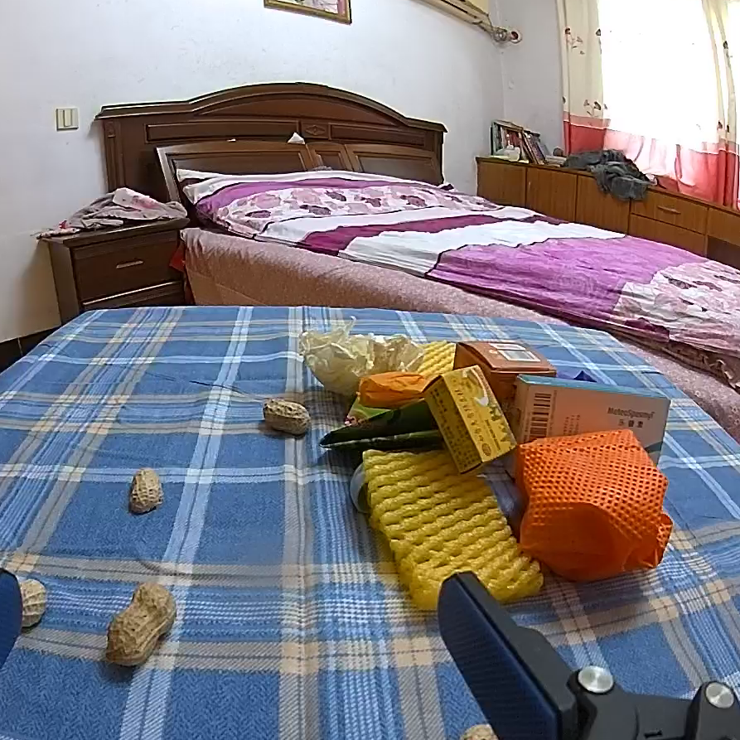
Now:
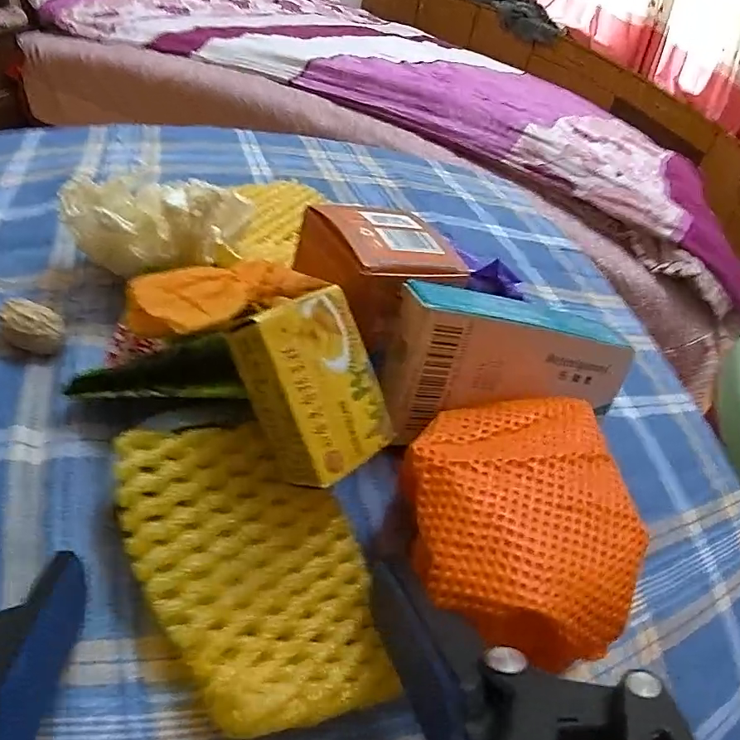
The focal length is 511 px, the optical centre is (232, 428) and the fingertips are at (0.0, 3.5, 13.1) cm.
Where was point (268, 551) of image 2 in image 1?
[449, 508]
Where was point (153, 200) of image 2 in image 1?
[365, 341]
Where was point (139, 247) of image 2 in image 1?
[357, 370]
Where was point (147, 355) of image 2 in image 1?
[375, 417]
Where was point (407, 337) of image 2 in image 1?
[520, 406]
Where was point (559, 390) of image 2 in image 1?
[617, 429]
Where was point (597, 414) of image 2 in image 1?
[645, 444]
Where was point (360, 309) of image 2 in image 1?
[493, 392]
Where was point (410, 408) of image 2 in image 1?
[526, 438]
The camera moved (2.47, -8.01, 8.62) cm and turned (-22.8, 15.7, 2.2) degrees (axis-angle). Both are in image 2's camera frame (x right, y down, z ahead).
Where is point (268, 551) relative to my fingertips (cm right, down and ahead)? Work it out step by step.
Match in image 1: (449, 508)
Lens distortion: noticeable, but triangulation still works here
With the camera's turn undone = (449, 508) rotated by (22.8, -15.7, -2.2) degrees = (298, 297)
Parallax in y = 297 - 551 = -254 px
Pixels from centre = 297 - 428 = -131 px
Depth = (focal length × move down - pixels from centre × move ahead) / parallax = (511 × (-8.01) - (-131) × 8.62) / (-254) = (-4093.11 - (-1129.22)) / (-254) = -2963.89 / (-254) = 11.7 cm
Right of the camera = (x - centre x) × depth / focal length = (268 - 232) × 11.7 / 511 = 0.8 cm
Down from the camera = (y - centre y) × depth / focal length = (551 - 428) × 11.7 / 511 = 2.8 cm
Offset = (right, down, depth) - fingertips = (0.8, 2.8, 11.7) - (0.0, 3.5, 13.1) = (0.8, -0.7, -1.4) cm
Between the fingers? yes
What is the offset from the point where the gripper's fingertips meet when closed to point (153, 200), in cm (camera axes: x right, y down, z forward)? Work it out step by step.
Match in image 1: (365, 341)
Lens distortion: too large to triangulate
Depth ≈ 16.8 cm
Right of the camera ≈ -2.8 cm
Down from the camera ≈ -8.1 cm
Offset = (right, down, depth) - fingertips = (-2.8, -8.1, 16.8) - (0.0, 3.5, 13.1) = (-2.8, -11.6, 3.7) cm
Between the fingers? no
